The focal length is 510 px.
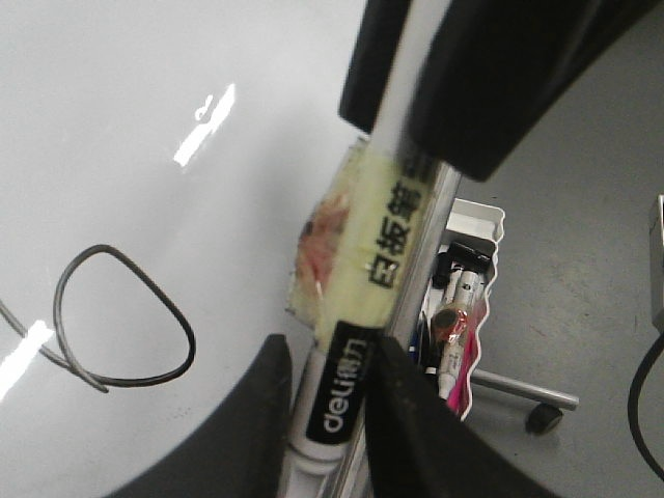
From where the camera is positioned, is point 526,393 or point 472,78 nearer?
point 472,78

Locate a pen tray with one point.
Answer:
(467,301)

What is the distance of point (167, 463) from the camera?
68 millimetres

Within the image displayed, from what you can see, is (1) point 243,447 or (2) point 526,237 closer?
(1) point 243,447

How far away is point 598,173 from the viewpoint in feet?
4.76

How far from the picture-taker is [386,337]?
11.1cm

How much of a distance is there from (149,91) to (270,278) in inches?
3.46

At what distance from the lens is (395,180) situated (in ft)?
0.31

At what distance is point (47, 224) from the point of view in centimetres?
16.3

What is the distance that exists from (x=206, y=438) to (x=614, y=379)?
120.9 centimetres

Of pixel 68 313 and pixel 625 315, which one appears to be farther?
pixel 625 315

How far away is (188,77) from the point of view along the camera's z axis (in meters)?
0.22

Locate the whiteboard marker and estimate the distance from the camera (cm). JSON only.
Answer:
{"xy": [369, 311], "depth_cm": 9.8}

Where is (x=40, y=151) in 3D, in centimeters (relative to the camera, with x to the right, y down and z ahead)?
(-9.5, -2.5, 16.8)

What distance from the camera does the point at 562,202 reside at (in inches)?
54.84

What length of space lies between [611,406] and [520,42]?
1.15 metres

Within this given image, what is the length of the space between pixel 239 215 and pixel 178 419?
7.9cm

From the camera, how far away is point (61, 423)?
0.497ft

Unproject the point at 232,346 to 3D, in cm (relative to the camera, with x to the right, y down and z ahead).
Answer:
(-3.7, 4.4, 19.0)
